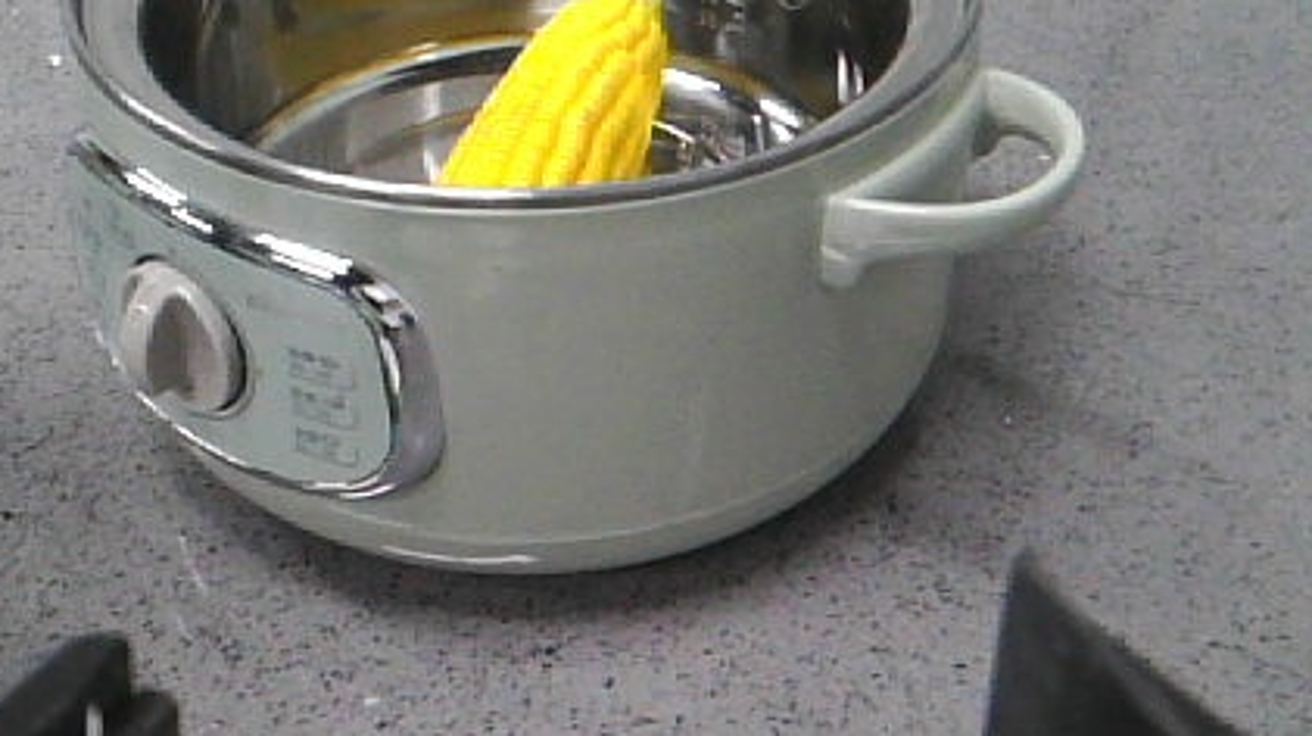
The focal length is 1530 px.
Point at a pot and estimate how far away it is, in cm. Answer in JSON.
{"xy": [603, 372], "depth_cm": 34.5}
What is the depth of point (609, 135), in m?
0.428
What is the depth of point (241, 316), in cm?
34.8
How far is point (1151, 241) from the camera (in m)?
0.526
